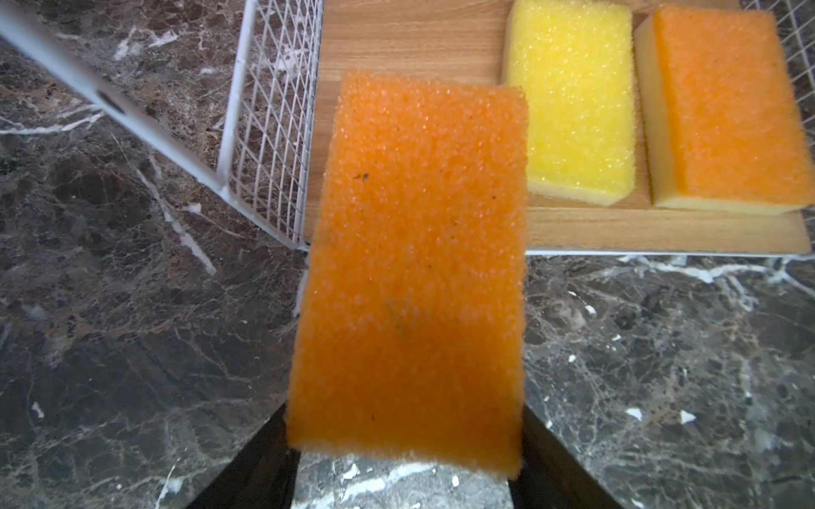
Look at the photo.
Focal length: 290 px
Q: How long does the orange sponge at 406,384 measure from end to end? Answer in a sentence.
A: A ruler laid along the orange sponge at 406,384 would read about 11.4 centimetres.
Q: Would you mind estimating how wide the orange sponge at 406,384 is? Answer in a sentence.
A: A gripper closing on the orange sponge at 406,384 needs an opening of about 6.3 centimetres.
Q: Given the bottom board and the orange sponge at 406,384, return the one closer to the camera. Answer in a sentence.
A: Of the orange sponge at 406,384 and the bottom board, the one nearer the lens is the orange sponge.
Q: Distance of the yellow sponge at 567,59 from the lens? Answer in a sentence.
A: Along the camera's viewing axis, the yellow sponge at 567,59 is 16.4 centimetres out.
